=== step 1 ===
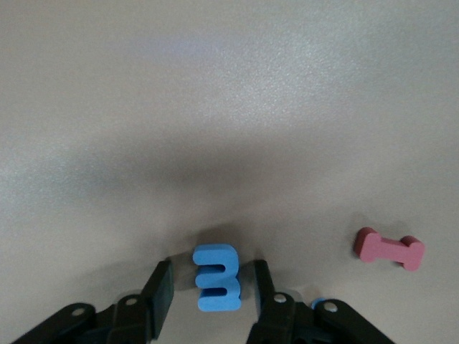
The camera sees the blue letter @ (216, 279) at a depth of 14.9 cm.
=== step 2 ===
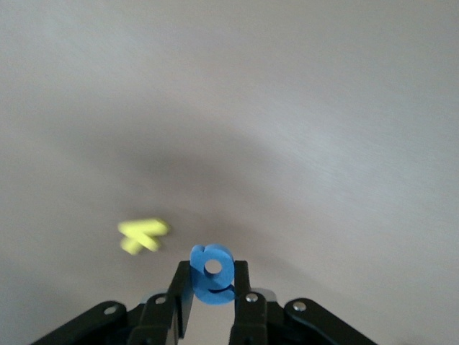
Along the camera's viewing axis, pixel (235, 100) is 20.4 cm out.
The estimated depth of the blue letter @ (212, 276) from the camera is 14.9 cm.
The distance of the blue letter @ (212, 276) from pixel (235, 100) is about 12.2 cm.
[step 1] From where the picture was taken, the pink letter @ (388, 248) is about 14.4 cm away.
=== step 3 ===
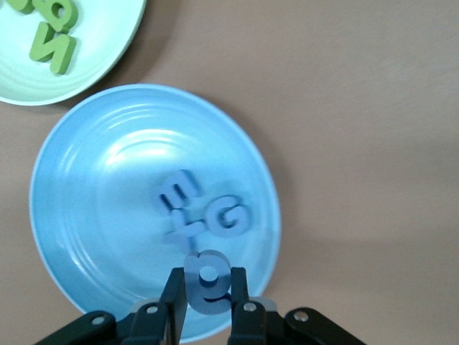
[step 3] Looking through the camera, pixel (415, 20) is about 19.9 cm away.
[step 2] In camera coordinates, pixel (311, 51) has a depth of 19.6 cm.
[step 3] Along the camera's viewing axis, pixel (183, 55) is 23.1 cm out.
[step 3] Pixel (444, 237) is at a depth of 21.4 cm.
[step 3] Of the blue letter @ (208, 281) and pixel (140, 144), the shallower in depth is the blue letter @ (208, 281).
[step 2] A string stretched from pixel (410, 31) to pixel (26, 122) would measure 29.1 cm.
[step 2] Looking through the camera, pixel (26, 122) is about 21.9 cm away.
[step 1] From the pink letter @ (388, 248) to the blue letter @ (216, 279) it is 9.2 cm.
